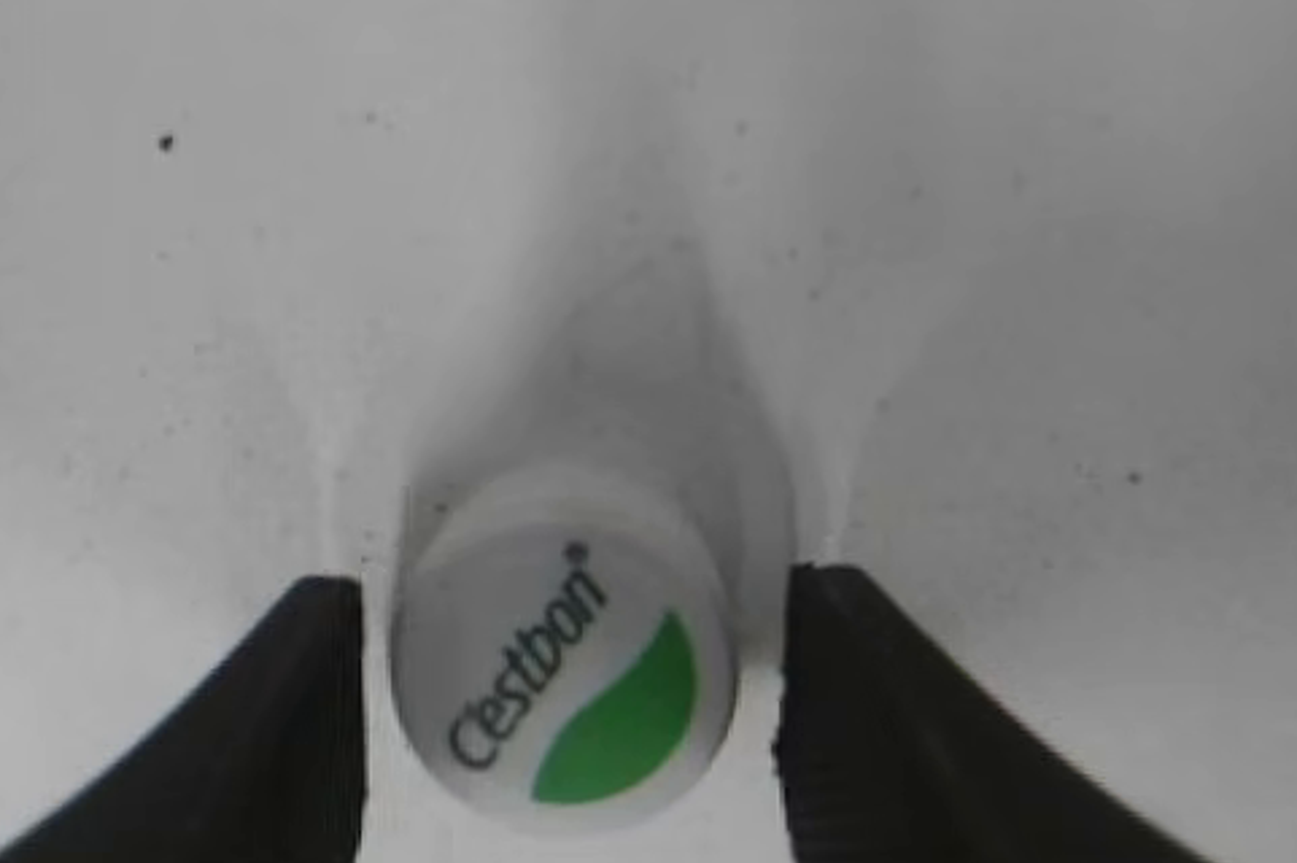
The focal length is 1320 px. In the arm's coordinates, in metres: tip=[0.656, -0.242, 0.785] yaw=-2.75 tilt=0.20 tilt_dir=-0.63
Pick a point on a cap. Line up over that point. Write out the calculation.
Cap: at (564, 670)
Spot straight below the gripper: (576, 670)
Error right in the image: about 0.000 m
Error up in the image: about 0.004 m
Image right, in the arm's axes = (cos(yaw), sin(yaw)) = (cos(-2.75), sin(-2.75)) = (-0.924, -0.382)
Image up, in the arm's axes = (-sin(yaw), cos(yaw)) = (0.382, -0.924)
Move = error right * image right + error up * image up = 0.000 * (-0.924, -0.382) + 0.004 * (0.382, -0.924) = (0.002, -0.004) m
Target = tip + move = (0.656, -0.242) + (0.002, -0.004) = (0.658, -0.246) m
Distance to move = sqrt(0.002^2 + (-0.004)^2) = 0.004 m
Lined up already (within 0.02 m)? 0.004 < 0.02, so yes
